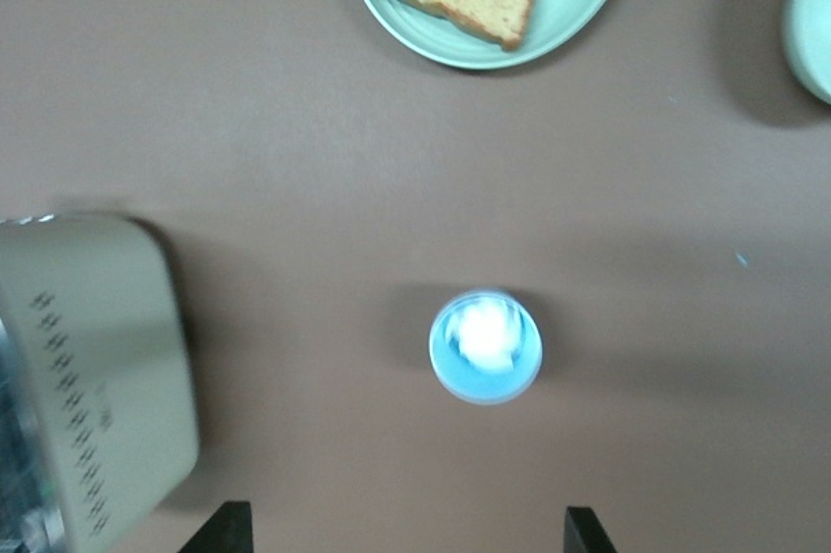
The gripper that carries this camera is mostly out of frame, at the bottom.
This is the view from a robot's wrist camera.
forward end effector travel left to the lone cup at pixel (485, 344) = 10.4 in
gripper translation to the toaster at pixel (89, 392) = left: 8.9 in / up: 0.3 in / forward: 7.4 in
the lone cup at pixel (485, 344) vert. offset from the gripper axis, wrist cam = up: 1.2 in
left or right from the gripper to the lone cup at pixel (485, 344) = right
